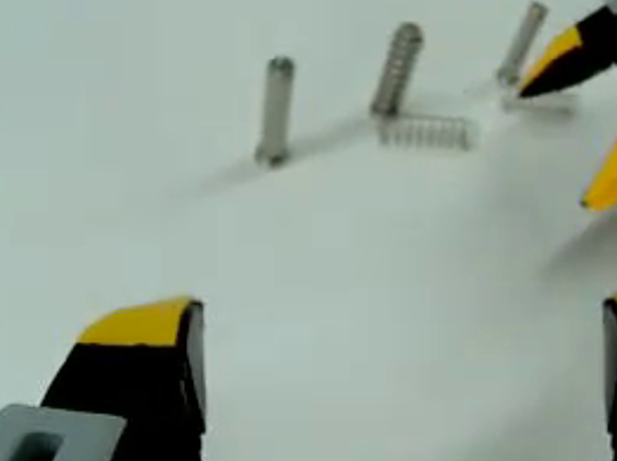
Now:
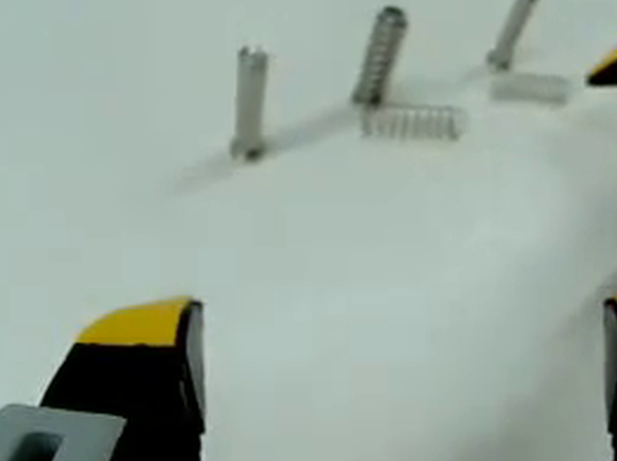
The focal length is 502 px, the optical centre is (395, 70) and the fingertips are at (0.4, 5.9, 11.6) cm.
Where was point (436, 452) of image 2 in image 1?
[444, 460]
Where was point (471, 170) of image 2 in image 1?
[483, 179]
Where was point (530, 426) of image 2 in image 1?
[535, 432]
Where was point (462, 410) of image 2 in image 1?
[474, 411]
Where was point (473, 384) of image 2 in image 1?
[486, 386]
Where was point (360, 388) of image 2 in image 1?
[374, 389]
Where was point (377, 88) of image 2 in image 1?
[393, 100]
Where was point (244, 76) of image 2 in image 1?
[272, 85]
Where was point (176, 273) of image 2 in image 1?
[189, 274]
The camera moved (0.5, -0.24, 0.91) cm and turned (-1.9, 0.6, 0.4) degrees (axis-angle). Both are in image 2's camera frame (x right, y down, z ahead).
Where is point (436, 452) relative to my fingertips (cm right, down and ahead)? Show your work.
Same point in image 1: (444, 460)
Lens distortion: too large to triangulate
Depth by eye ≈ 13.7 cm
Right of the camera ≈ 1.4 cm
Down from the camera ≈ 13.3 cm
From the fingertips = (right, down, depth) - fingertips = (1.4, 13.3, 13.7) - (0.4, 5.9, 11.6) = (1.0, 7.4, 2.1) cm
Between the fingers? no
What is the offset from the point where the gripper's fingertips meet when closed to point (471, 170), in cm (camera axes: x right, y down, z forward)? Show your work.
Same point in image 1: (483, 179)
Lens distortion: small
With the camera's turn undone = (483, 179) rotated by (1.9, -0.6, -0.4) degrees = (478, 161)
Parallax in y = 161 - 170 = -9 px, too small to triangulate
Depth by eye ≈ 24.6 cm
Right of the camera = (x - centre x) × depth / focal length = (471 - 395) × 24.6 / 502 = 3.7 cm
Down from the camera = (y - centre y) × depth / focal length = (170 - 70) × 24.6 / 502 = 4.9 cm
From the fingertips = (right, down, depth) - fingertips = (3.7, 4.9, 24.6) - (0.4, 5.9, 11.6) = (3.3, -1.0, 13.0) cm
Between the fingers? no
